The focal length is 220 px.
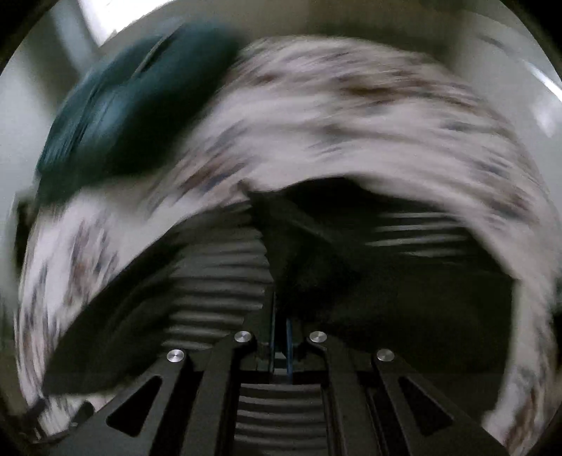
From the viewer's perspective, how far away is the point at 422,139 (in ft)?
0.96

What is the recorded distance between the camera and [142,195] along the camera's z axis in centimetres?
37.7

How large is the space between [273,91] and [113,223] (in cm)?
45.8

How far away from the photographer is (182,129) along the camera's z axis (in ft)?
1.43

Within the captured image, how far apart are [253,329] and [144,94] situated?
1.649ft

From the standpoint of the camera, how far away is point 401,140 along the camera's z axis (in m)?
0.30

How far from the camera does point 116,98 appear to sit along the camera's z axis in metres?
0.30

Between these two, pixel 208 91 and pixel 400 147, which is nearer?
pixel 400 147

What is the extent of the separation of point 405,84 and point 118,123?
0.68 metres

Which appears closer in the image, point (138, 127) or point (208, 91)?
point (138, 127)

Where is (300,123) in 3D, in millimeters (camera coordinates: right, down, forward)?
(45, -220, 355)

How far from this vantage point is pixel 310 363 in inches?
2.92

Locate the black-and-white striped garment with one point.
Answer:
[218, 266]

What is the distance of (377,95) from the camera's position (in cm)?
35.6

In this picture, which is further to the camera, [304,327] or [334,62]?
[334,62]

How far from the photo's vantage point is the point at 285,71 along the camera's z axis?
44.9 centimetres

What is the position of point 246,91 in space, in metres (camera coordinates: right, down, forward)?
(-0.074, -0.373, 0.436)

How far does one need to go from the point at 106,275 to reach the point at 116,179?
0.813 ft
